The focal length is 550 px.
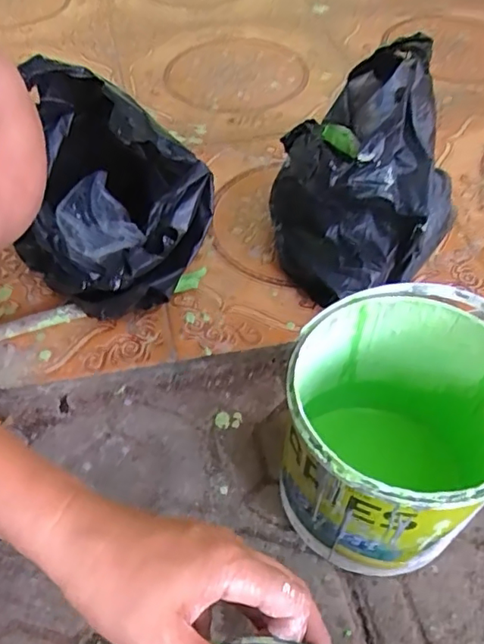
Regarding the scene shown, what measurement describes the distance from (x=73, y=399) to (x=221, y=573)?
40.8 centimetres

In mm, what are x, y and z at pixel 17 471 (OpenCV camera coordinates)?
(-109, 73, 256)

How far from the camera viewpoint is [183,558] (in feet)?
0.80

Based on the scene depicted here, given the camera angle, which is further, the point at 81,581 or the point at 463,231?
the point at 463,231

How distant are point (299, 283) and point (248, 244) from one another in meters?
0.09

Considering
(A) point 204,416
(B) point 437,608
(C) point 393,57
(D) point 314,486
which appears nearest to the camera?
(D) point 314,486

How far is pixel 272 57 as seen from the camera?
42.03 inches

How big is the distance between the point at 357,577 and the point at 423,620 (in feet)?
0.21

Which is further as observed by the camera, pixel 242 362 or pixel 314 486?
pixel 242 362

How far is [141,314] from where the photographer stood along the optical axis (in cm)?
66.0

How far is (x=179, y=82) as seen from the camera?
1.02 meters

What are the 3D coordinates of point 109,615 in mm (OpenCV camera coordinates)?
(-60, 134, 236)

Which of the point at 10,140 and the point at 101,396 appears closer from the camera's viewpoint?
the point at 10,140

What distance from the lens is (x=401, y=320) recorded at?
1.604 feet

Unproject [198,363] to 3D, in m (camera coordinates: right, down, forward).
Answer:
(-0.052, 0.050, 0.643)

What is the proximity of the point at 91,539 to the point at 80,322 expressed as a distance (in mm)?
431

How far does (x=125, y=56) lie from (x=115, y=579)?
104.6cm

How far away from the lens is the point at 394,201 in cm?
59.5

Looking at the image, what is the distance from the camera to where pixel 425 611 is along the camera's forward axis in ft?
1.56

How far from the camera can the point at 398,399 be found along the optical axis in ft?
1.82

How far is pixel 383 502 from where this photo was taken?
36.9 cm

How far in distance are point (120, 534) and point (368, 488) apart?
0.18m

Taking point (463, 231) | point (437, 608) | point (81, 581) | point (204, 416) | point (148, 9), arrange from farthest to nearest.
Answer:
point (148, 9) → point (463, 231) → point (204, 416) → point (437, 608) → point (81, 581)
